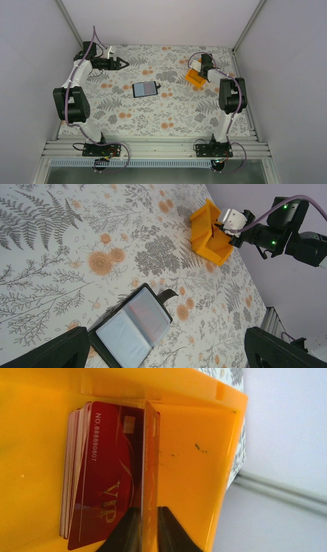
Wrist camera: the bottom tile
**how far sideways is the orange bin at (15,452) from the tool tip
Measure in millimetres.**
72 mm left.

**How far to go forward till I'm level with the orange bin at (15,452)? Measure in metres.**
0.014 m.

